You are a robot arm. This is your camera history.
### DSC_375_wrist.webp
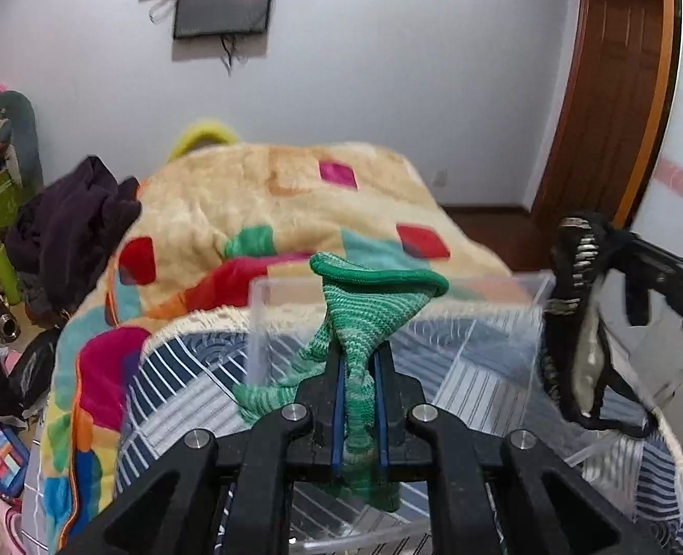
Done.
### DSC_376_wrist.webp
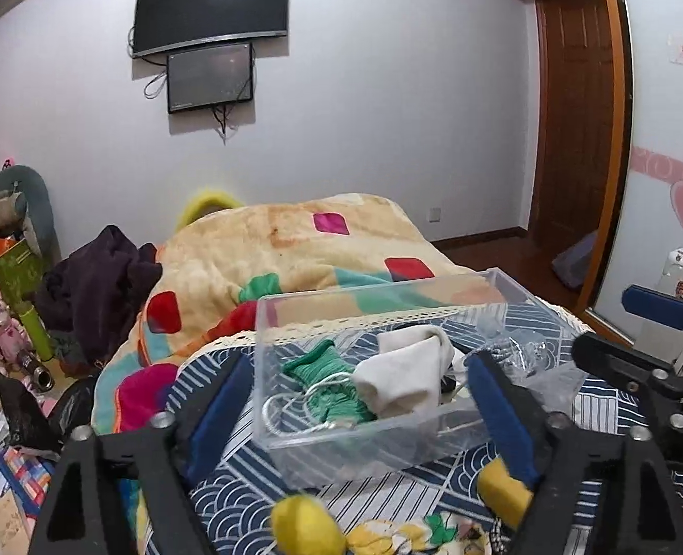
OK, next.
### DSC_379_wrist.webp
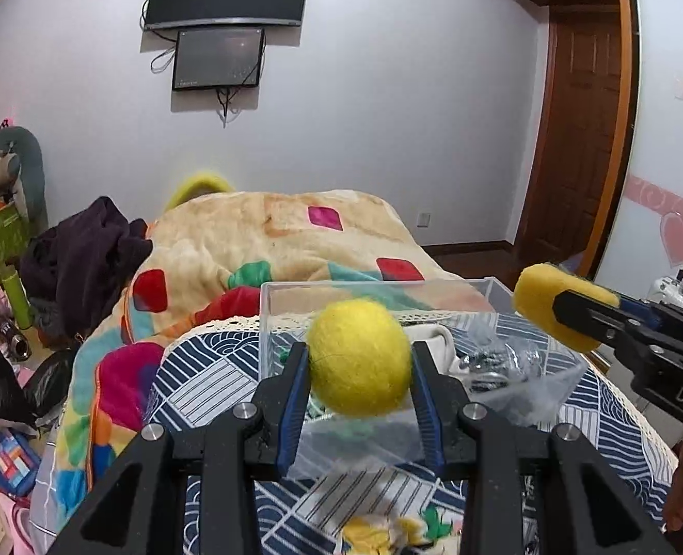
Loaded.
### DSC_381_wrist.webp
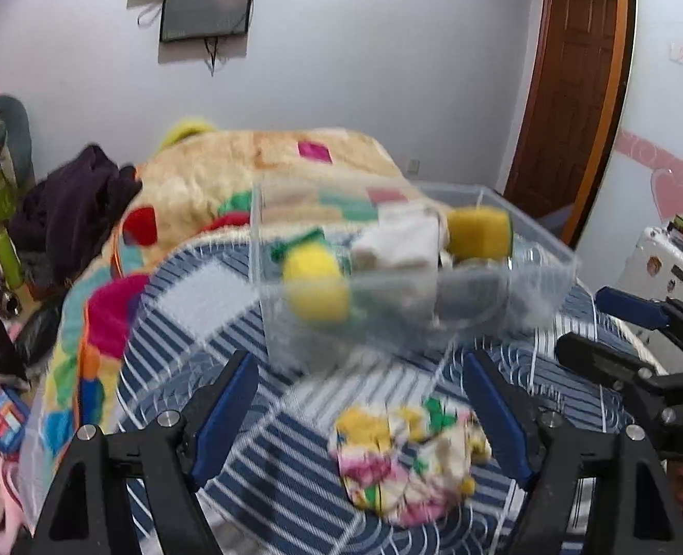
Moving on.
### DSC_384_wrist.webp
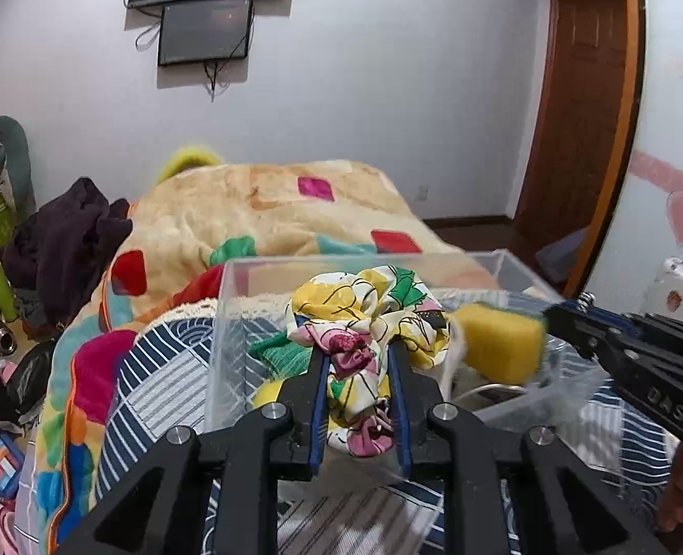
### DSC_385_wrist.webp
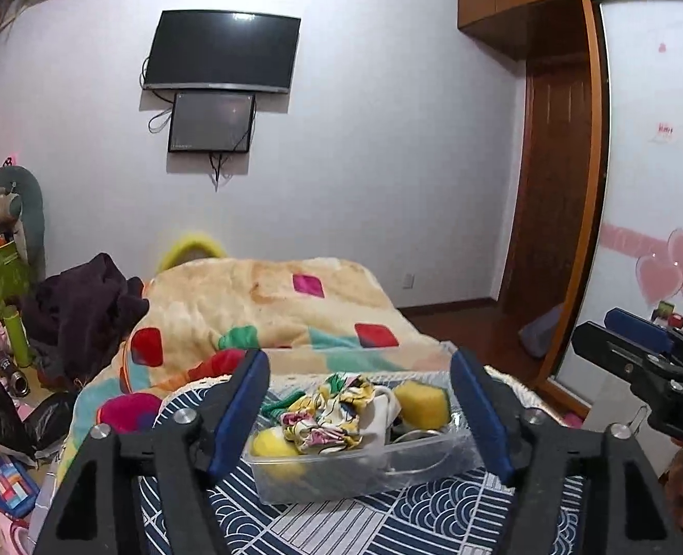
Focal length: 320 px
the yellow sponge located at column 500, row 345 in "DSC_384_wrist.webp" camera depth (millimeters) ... 146
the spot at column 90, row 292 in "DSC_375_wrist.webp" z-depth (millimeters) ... 442
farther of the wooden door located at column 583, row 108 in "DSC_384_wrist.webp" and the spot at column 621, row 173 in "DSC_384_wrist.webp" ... wooden door located at column 583, row 108 in "DSC_384_wrist.webp"
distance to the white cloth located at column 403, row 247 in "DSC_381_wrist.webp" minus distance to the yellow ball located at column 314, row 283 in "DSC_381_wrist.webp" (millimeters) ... 34
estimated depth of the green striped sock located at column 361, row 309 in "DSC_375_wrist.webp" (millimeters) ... 118
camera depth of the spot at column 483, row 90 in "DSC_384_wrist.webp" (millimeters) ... 1571
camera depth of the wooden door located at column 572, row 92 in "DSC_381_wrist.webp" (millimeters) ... 1357
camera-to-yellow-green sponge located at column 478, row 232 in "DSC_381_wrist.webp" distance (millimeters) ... 197
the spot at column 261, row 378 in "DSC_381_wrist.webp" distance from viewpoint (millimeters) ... 192
